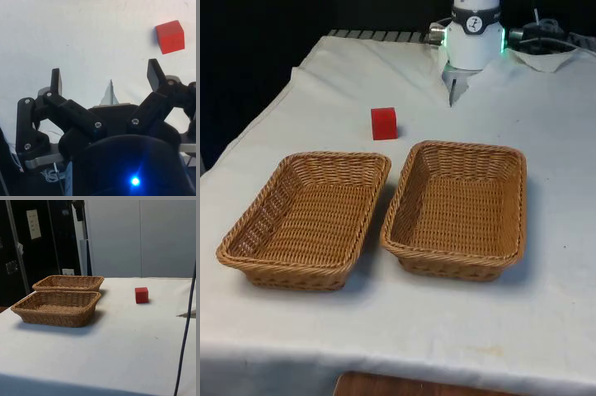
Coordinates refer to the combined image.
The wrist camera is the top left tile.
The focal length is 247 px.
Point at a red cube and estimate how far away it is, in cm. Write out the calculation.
Position in the image: (170, 37)
Edge pixels: (165, 23), (173, 51)
Size in pixels = √((173 − 165)² + (51 − 23)²) = 29 px
Actual size ≈ 6.6 cm
Depth = focal length × actual size ÷ size in pixels = 247 × 6.6 ÷ 29 = 56.2 cm
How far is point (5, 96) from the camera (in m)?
0.75
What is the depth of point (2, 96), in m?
0.75
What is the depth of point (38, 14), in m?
0.56
